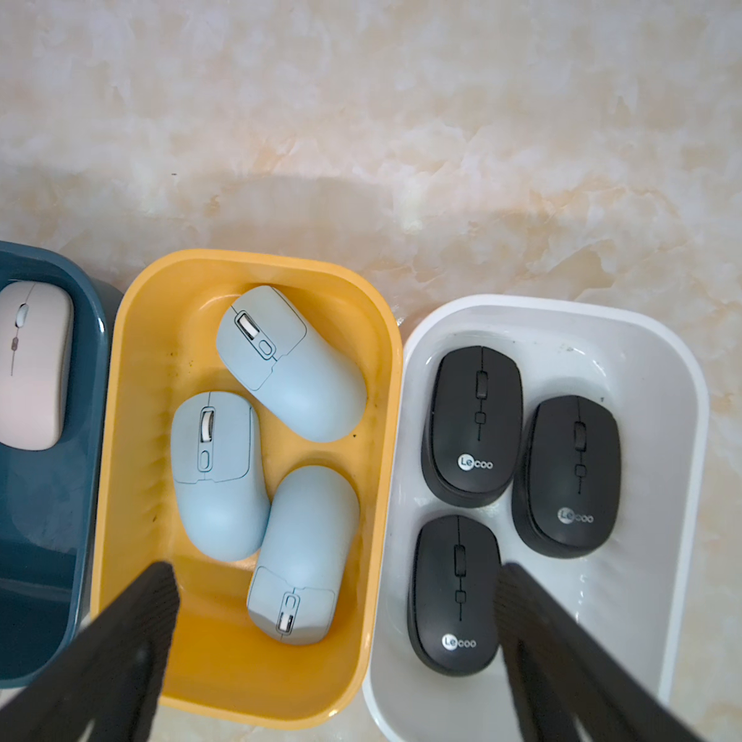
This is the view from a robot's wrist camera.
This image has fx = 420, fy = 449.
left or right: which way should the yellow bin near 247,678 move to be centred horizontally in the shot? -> right
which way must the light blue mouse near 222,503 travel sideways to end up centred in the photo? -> right
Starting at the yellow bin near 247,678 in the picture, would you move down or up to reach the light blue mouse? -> up
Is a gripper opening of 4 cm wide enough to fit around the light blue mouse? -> no
